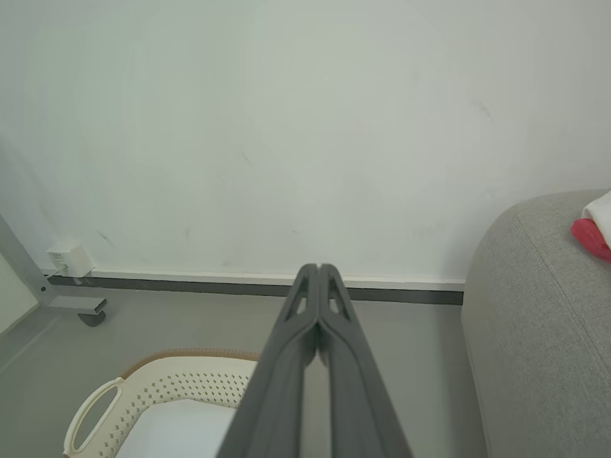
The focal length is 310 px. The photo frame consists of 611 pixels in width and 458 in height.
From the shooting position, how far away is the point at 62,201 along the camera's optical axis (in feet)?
2.71

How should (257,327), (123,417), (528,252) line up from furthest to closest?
(257,327) > (123,417) > (528,252)

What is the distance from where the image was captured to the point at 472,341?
42.8cm

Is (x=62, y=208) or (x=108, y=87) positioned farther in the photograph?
(x=62, y=208)

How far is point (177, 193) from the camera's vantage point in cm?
72.2

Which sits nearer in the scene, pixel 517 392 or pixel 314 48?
pixel 517 392

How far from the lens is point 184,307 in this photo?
832 millimetres

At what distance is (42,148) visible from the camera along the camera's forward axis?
753 mm

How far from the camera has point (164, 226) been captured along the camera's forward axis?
2.573 ft

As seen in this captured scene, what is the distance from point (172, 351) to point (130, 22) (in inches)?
22.26

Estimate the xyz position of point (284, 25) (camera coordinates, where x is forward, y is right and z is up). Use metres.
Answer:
(0.504, -0.033, 0.316)

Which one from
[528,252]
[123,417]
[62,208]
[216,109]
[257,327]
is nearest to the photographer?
[528,252]

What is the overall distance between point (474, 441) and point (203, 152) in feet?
2.31

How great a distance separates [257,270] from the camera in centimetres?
78.4

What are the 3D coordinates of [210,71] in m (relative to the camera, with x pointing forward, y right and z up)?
(0.568, -0.166, 0.274)

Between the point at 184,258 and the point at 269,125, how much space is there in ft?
1.43

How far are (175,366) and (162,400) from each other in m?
0.07

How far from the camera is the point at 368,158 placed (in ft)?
1.88

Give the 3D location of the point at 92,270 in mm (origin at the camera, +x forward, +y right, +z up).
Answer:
(929, -626, -121)

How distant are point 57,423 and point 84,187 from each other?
1.718 feet

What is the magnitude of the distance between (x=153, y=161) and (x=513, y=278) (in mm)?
697

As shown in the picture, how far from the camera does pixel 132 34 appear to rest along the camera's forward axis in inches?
22.46

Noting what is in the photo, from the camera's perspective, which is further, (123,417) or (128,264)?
(128,264)
